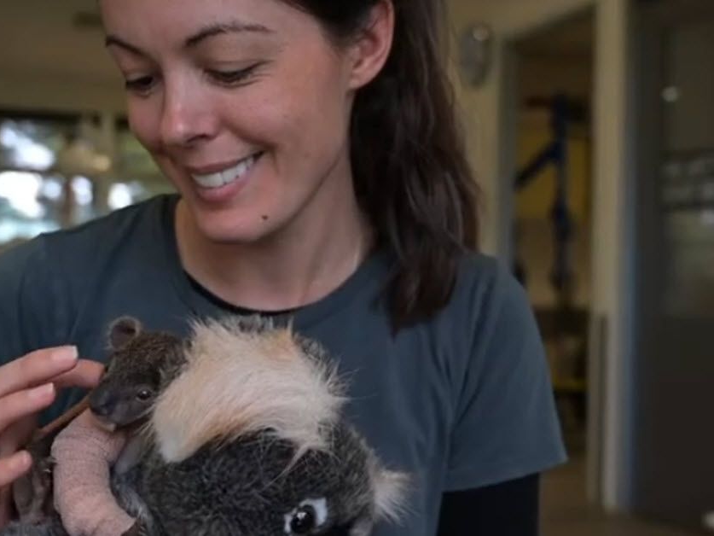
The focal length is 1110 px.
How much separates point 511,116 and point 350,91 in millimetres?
5067

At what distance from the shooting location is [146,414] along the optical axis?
64 centimetres

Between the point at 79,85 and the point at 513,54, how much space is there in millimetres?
4864

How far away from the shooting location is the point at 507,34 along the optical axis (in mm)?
5824

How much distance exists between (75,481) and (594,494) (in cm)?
447

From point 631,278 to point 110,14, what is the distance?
4.12 meters

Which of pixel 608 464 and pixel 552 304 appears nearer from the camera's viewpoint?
pixel 608 464

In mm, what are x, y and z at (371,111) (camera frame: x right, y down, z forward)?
(14, -152, 1081)

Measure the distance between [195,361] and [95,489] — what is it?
9cm

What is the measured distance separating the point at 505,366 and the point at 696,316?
11.6ft

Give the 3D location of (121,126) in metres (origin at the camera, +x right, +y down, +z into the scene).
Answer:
(-2.09, -1.25, 9.83)

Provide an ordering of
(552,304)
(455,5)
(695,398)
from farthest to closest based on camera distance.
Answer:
(552,304) → (455,5) → (695,398)

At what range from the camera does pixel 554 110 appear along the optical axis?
21.7 feet

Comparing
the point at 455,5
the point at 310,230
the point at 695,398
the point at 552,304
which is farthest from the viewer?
the point at 552,304

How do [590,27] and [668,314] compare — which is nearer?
[668,314]

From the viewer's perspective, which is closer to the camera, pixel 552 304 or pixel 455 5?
pixel 455 5

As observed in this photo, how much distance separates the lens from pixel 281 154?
0.83 meters

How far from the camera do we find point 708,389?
164 inches

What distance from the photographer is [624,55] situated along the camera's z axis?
466 centimetres

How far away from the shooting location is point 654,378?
453 centimetres

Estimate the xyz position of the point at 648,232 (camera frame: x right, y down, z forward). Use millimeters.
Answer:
(1212, -147, 4615)

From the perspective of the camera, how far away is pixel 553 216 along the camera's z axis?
6712mm

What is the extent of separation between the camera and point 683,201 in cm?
444
